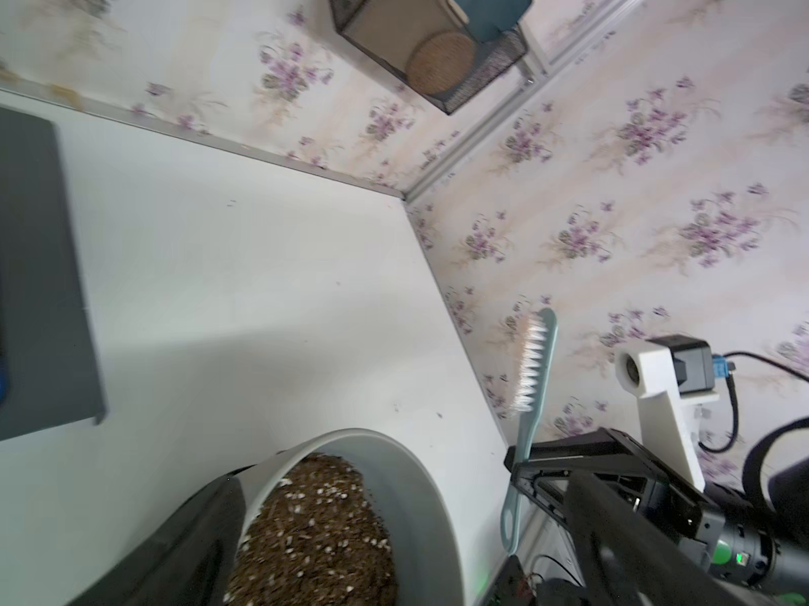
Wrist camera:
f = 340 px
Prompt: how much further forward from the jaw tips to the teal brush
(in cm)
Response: Approx. 12.9 centimetres

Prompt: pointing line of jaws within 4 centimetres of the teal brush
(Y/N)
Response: N

